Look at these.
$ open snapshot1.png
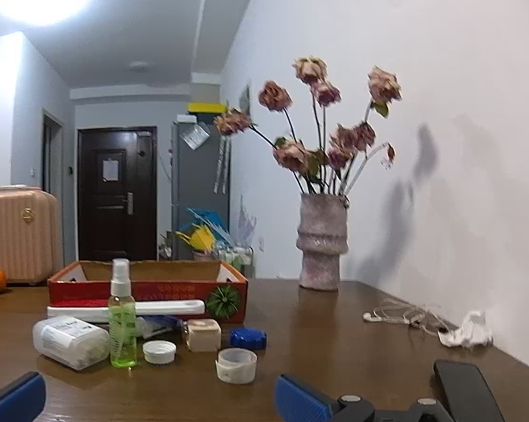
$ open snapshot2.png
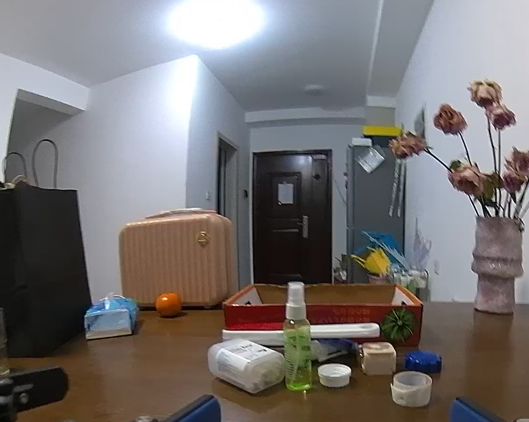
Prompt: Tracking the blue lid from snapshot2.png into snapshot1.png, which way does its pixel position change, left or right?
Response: left

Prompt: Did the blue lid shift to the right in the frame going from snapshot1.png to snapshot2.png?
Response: yes

